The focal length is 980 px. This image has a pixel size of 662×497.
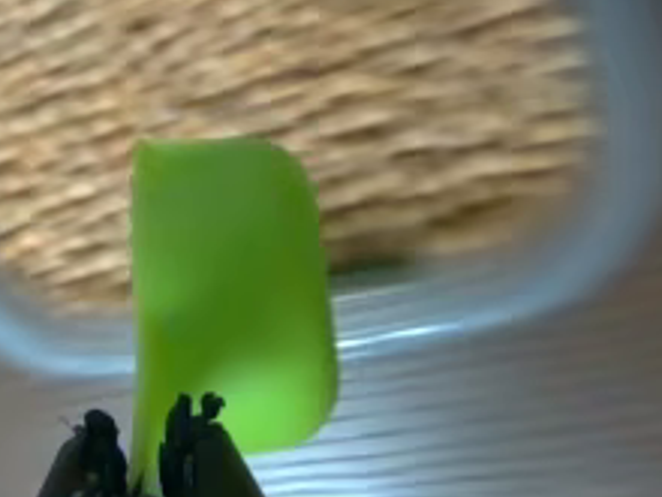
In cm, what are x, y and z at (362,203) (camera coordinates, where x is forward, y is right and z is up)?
(22.6, 0.6, 1.0)

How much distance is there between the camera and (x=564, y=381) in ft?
0.92

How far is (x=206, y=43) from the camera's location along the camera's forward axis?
219 millimetres

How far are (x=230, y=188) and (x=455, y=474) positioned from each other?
19.2 cm

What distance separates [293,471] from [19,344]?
10.6cm

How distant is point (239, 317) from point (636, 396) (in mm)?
188

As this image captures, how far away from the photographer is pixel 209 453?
8.7 centimetres

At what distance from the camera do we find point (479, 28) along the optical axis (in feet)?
0.71

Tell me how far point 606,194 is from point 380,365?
10.8 cm

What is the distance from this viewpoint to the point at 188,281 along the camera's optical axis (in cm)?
11.3

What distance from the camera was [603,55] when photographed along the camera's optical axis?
192mm

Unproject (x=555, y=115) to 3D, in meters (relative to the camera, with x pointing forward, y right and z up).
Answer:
(0.216, 0.045, 0.028)

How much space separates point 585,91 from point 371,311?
0.206ft

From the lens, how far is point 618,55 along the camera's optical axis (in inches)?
7.51

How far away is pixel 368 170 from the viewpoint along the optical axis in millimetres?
225

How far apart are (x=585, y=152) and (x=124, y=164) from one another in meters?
0.10

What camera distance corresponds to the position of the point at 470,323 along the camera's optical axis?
0.673ft

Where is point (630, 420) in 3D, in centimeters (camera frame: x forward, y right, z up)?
(28.0, 7.5, -4.3)
